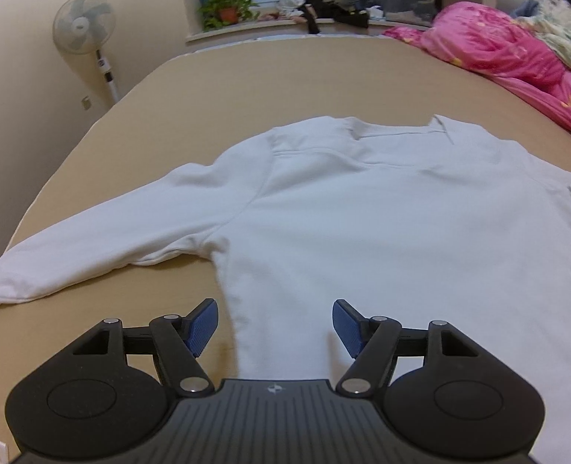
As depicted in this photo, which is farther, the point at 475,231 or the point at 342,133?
the point at 342,133

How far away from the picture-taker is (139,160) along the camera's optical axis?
15.58 inches

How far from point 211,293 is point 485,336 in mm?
228

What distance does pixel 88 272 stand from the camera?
23.8cm

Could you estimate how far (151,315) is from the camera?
0.209 m

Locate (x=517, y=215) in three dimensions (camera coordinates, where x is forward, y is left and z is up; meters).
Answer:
(0.235, -0.265, 0.021)

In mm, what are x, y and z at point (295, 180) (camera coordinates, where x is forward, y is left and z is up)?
(288, -10, 54)

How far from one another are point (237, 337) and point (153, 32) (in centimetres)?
214.7

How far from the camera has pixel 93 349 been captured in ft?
0.238

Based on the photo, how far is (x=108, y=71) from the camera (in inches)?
55.58

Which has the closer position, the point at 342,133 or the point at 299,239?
the point at 299,239

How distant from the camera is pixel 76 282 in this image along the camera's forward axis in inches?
9.24

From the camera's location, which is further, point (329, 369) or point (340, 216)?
point (340, 216)

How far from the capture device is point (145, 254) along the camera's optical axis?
0.822 feet

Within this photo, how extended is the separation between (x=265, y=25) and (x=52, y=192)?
1.841 m

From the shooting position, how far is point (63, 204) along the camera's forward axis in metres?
0.345

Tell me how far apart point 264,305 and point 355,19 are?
2095mm
